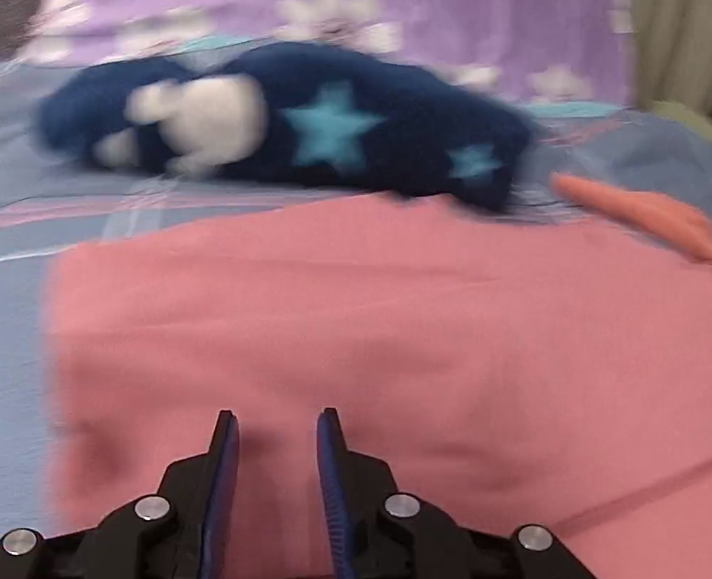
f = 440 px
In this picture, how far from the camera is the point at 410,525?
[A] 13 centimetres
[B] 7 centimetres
[B]
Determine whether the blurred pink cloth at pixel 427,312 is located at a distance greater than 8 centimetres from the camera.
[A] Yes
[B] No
[A]
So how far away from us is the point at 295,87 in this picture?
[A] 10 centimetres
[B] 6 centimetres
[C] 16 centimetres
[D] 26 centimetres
[D]
